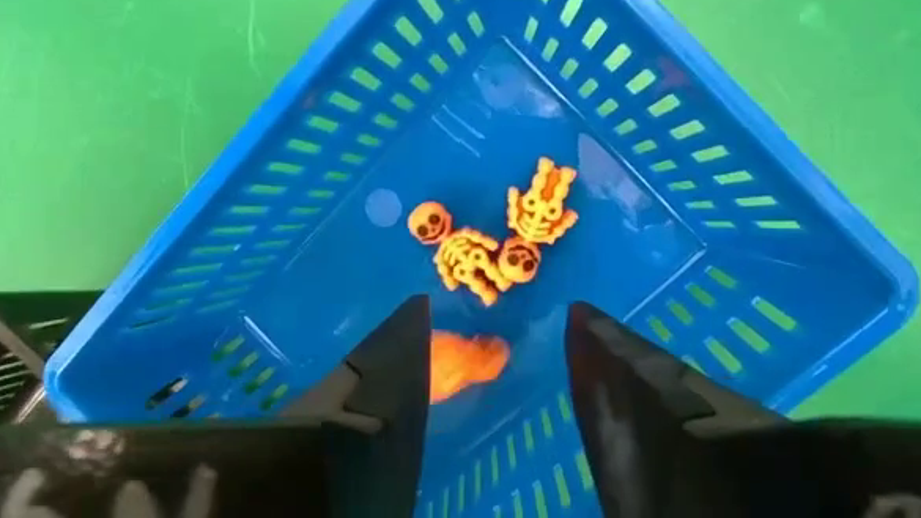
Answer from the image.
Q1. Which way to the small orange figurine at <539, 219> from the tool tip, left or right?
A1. Right

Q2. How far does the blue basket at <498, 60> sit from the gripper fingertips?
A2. About 73 millimeters

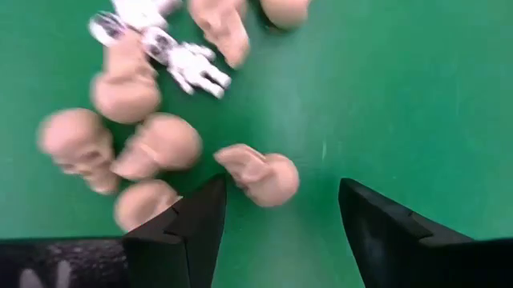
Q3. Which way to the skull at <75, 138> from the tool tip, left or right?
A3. Left

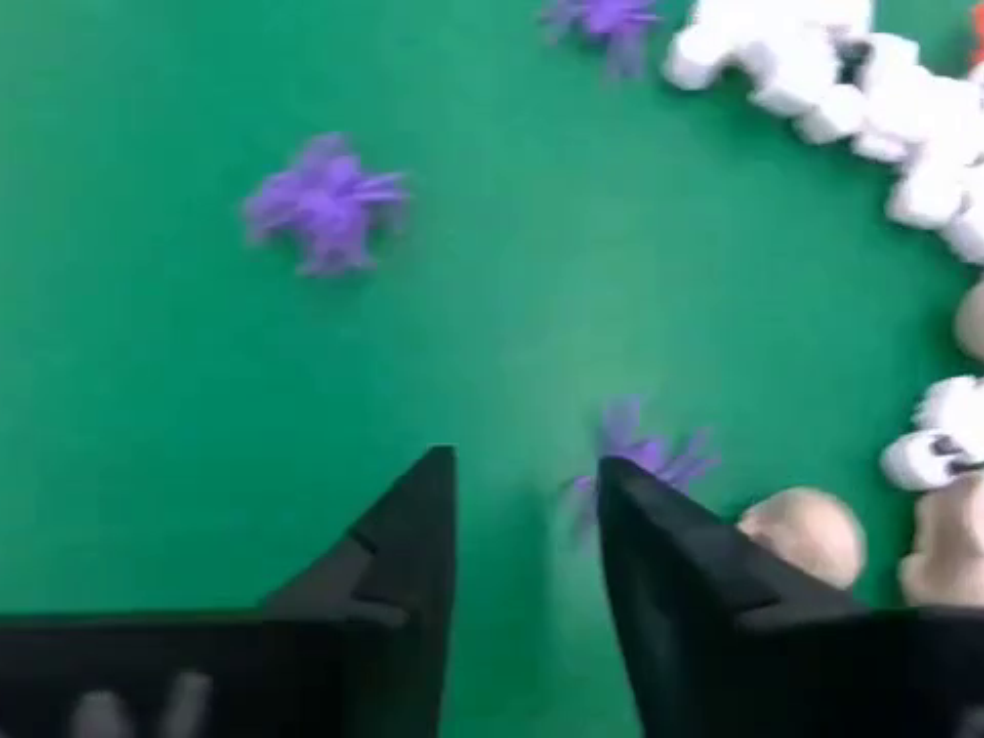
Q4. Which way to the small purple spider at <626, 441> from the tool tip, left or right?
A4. Right

